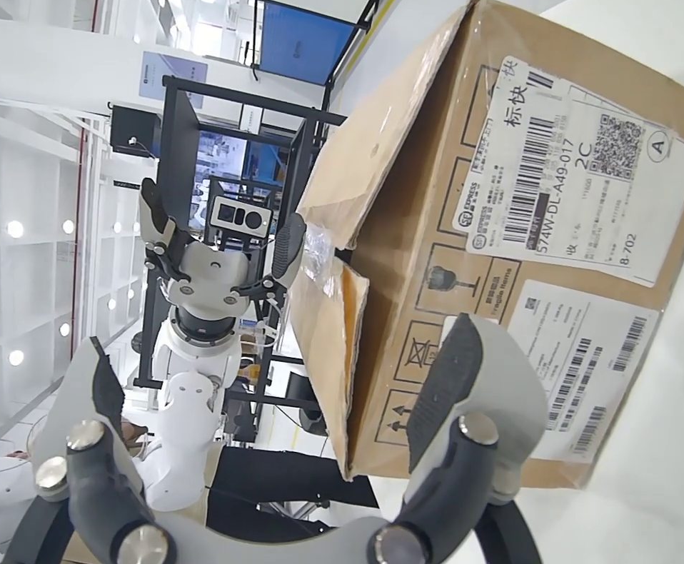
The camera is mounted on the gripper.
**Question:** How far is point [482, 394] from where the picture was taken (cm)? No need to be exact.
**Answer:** 8

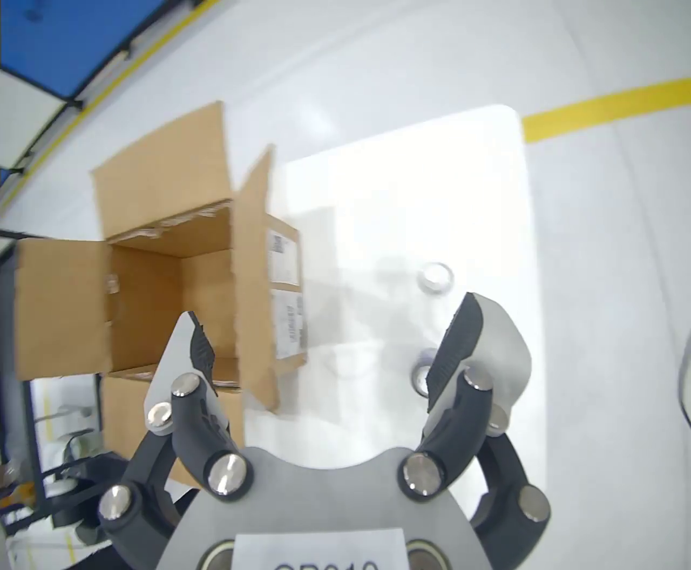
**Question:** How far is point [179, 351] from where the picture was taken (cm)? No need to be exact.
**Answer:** 9

